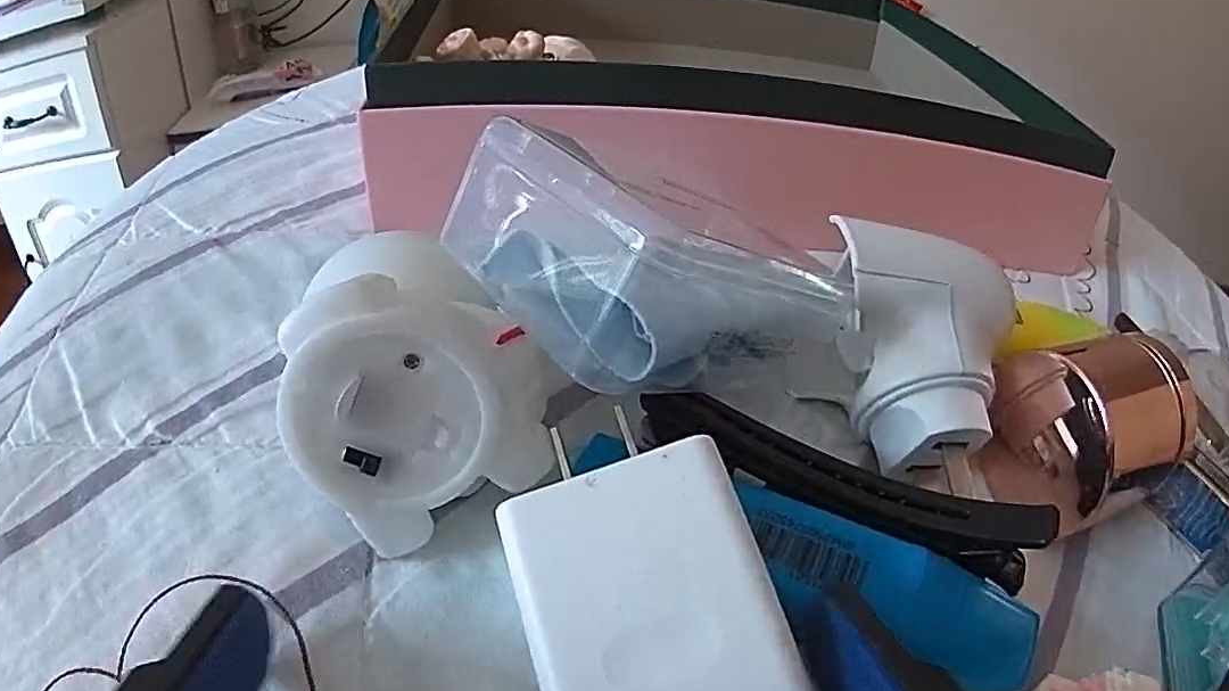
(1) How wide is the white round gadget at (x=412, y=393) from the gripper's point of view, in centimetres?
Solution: approx. 4.5 centimetres
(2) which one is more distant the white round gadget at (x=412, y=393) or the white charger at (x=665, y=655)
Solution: the white round gadget
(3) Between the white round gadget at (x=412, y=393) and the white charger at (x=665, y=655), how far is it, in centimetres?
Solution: approx. 5.9 centimetres
